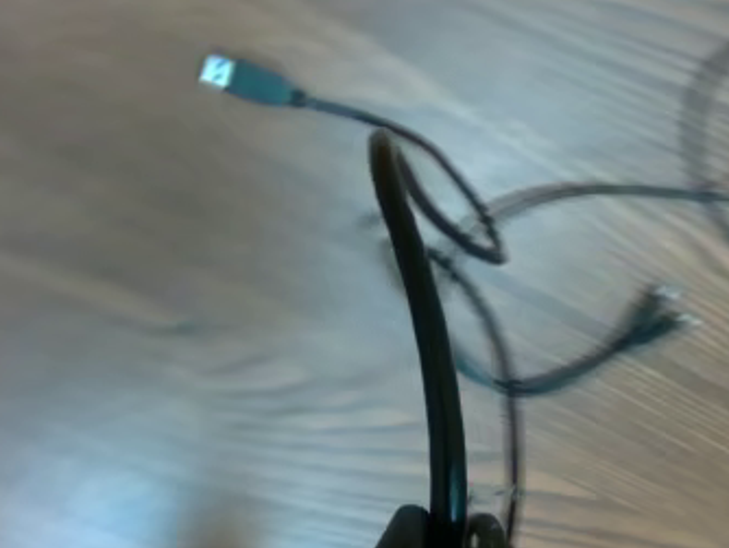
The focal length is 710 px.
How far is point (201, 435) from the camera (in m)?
0.364
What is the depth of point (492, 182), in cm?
37.3
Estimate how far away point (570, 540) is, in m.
0.422
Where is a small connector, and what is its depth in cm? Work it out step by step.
Position in the image: (234, 77)
Endpoints: (202, 65), (303, 99)
Size in the image = sqrt((303 - 202)^2 + (99 - 65)^2) = 107 px
True size: about 4.9 cm
Depth = focal length * true size / size in the image = 710 * 4.9 / 107 = 32.5 cm
